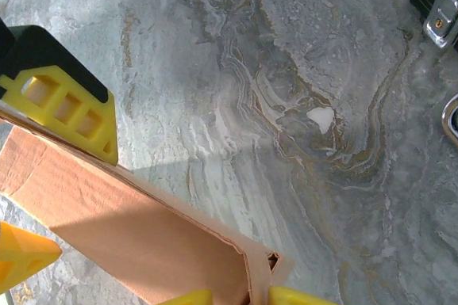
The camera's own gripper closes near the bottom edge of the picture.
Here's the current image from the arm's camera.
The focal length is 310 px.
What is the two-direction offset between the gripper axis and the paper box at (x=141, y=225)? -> Jog 0.039 m left and 0.005 m up.
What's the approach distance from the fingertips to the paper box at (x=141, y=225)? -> Estimated 0.036 m.
